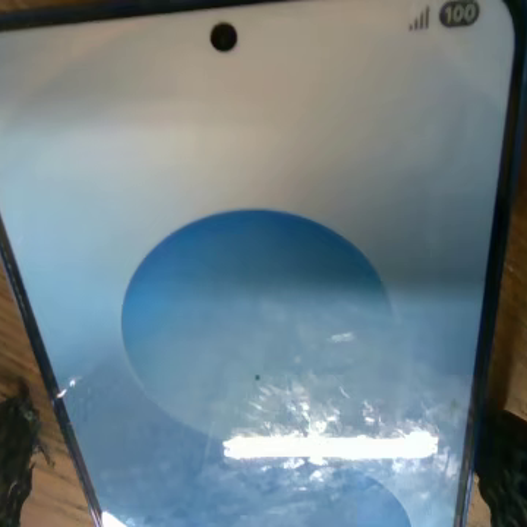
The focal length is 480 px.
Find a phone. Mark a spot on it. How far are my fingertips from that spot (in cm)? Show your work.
Where the fingertips would meet: at (259, 432), depth ≈ 9.5 cm
Phone: at (242, 155), depth ≈ 7.0 cm
Ahead = object depth − fingertip depth = 7.0 − 9.5 = -2.5 cm
Right of the fingertips ≈ -0.2 cm
Down from the fingertips ≈ -5.0 cm
Distance = √(ahead² + right² + down²) = √((-2.5)² + (-0.2)² + (-5.0)²) = 5.6 cm
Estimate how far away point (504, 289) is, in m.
0.086
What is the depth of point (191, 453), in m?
0.094
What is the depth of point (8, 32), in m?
0.066
